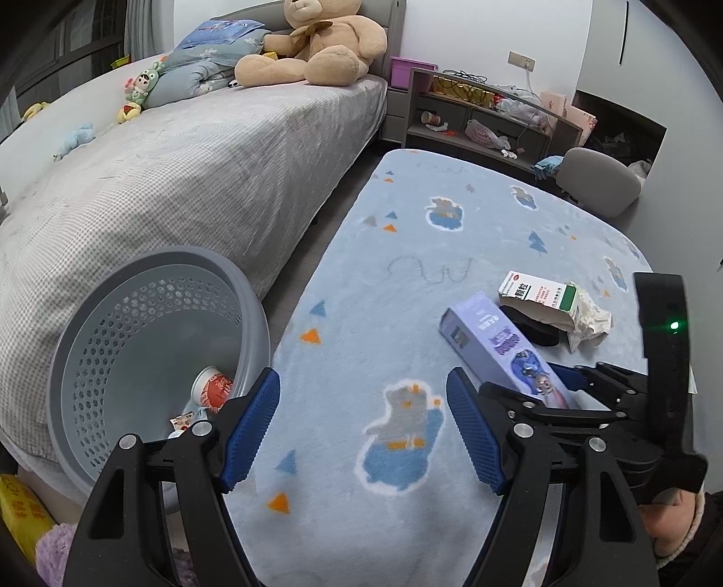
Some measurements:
- Pixel x=591, y=323 is how far from the camera?
[A] 44.2 cm
[B] 22.1 cm
- B
- At what distance from the camera does the basket seen at x=135, y=316 appear?
[A] 55.6 cm
[B] 26.5 cm
[C] 116.9 cm
- B
- Can you tell me which is farther away, pixel x=420, y=179 or pixel x=179, y=190?
[A] pixel x=420, y=179
[B] pixel x=179, y=190
- A
- which one is more distant pixel x=288, y=252 or pixel x=448, y=76
[A] pixel x=448, y=76
[B] pixel x=288, y=252
- A
